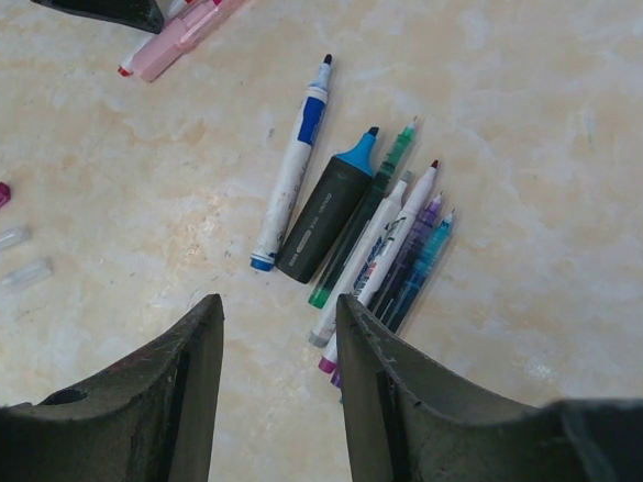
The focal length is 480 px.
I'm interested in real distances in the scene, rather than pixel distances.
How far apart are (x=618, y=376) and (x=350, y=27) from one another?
0.803ft

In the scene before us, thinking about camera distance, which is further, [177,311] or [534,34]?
[177,311]

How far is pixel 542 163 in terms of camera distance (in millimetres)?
259

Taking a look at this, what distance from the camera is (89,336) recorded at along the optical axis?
0.327 m

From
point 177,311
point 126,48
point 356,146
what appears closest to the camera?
point 356,146

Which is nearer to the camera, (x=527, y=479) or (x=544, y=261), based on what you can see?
(x=527, y=479)

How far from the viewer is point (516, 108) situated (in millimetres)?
267

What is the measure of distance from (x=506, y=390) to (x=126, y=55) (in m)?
0.341

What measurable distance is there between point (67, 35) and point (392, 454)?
42.1 cm

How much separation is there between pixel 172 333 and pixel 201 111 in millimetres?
249

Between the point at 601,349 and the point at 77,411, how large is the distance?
9.79 inches

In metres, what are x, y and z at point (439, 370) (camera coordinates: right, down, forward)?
(0.022, 0.025, 0.092)

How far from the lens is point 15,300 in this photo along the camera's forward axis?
351mm

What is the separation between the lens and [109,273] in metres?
0.330

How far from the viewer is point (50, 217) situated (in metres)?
0.352

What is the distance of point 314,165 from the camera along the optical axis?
0.967 feet

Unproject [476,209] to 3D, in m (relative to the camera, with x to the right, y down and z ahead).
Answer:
(0.084, -0.017, 0.265)

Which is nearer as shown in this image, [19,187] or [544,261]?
[544,261]

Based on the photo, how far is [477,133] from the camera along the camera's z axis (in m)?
0.270

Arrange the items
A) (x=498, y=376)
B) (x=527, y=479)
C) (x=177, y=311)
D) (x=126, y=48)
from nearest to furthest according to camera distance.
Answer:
1. (x=527, y=479)
2. (x=498, y=376)
3. (x=177, y=311)
4. (x=126, y=48)

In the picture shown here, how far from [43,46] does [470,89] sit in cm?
34.1

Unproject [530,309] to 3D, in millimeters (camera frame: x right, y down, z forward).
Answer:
(107, 35, 251)

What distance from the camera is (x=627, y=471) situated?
0.108ft
